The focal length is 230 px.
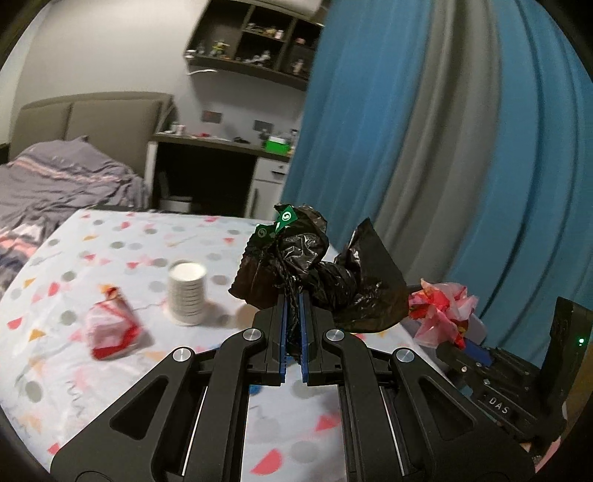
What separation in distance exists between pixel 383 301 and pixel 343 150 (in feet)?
2.973

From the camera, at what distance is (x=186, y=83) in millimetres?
1371

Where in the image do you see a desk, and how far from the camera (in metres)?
[208, 143], 1.240 metres

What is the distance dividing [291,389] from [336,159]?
93.2 cm

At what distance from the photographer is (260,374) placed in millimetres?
67

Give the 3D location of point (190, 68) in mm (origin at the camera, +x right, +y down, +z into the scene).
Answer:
(-828, -1338, 1286)

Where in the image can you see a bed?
(56,182)

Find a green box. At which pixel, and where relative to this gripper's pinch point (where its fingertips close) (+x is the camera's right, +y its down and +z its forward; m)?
(276, 145), offset (-0.137, -0.746, 1.531)

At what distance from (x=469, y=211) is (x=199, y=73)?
198.7 centimetres

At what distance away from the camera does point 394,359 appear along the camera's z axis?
2.53 inches

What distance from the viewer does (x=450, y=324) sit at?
0.151 m

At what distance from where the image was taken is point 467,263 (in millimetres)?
476

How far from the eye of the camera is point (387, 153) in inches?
25.62

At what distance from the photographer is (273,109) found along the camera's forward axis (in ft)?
5.748

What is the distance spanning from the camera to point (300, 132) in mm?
1325

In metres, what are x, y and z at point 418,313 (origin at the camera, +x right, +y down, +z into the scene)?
(0.118, 0.073, 0.181)

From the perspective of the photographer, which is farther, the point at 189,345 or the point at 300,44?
the point at 300,44

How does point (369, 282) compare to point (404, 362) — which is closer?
point (404, 362)

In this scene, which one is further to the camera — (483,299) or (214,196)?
(214,196)

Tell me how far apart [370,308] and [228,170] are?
4.961ft
